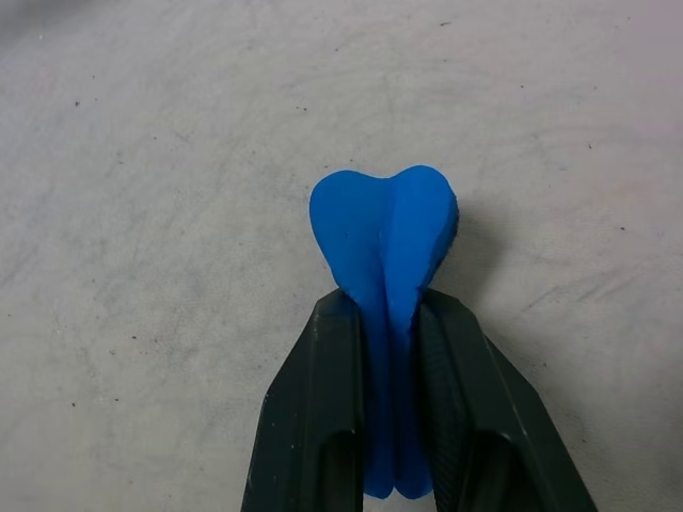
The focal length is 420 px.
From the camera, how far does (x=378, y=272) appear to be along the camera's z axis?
8.9cm

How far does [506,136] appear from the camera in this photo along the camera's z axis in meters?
0.12

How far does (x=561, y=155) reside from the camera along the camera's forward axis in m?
0.12

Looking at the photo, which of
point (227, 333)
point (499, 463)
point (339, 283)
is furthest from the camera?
point (227, 333)

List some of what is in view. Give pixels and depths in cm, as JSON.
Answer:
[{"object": "bright blue eraser", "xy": [385, 240], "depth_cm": 9.2}]

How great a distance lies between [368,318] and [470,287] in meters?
0.04

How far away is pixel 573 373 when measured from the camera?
0.312 feet

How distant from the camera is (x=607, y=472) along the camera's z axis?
3.44 inches

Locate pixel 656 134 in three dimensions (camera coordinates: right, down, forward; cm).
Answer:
(8.6, -3.2, 11.2)

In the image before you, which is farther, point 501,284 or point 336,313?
point 501,284

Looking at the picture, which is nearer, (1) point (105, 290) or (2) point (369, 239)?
(2) point (369, 239)

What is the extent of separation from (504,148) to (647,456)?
0.08 meters

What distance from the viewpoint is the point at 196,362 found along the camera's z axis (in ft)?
0.39

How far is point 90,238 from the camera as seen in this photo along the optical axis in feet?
0.46

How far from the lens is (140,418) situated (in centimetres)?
11.7

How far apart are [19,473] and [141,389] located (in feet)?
0.14

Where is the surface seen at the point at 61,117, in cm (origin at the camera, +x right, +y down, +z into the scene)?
(-10.5, -5.3, 15.8)

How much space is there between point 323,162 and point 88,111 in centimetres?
9.6
